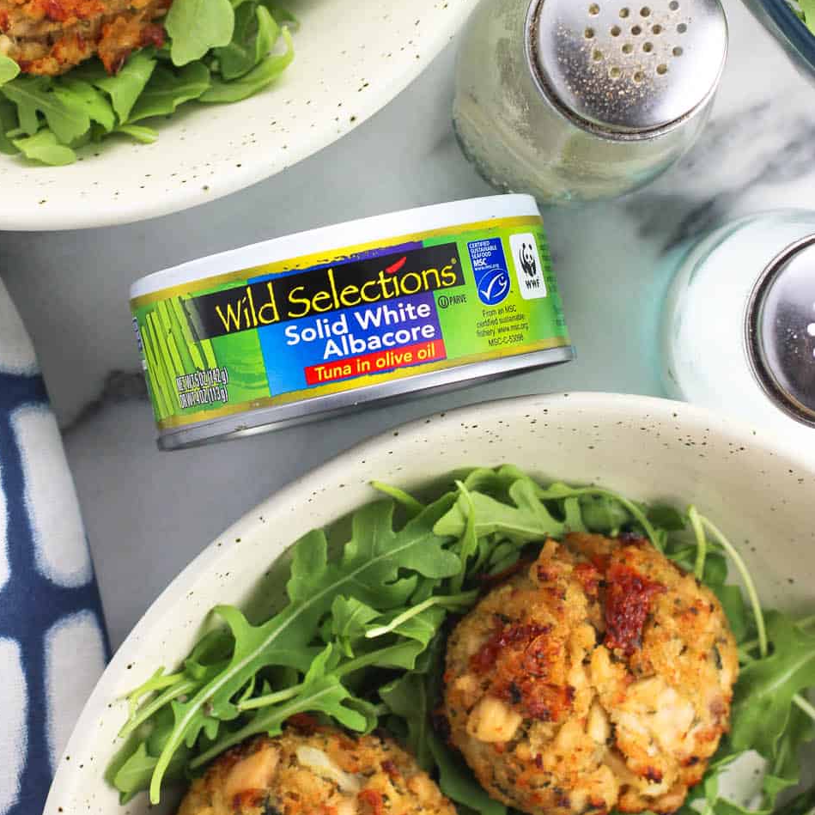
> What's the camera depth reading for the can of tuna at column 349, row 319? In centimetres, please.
36.1 centimeters
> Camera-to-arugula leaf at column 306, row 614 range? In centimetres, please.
38.1 centimeters
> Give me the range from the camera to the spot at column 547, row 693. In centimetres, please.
37.1 centimeters
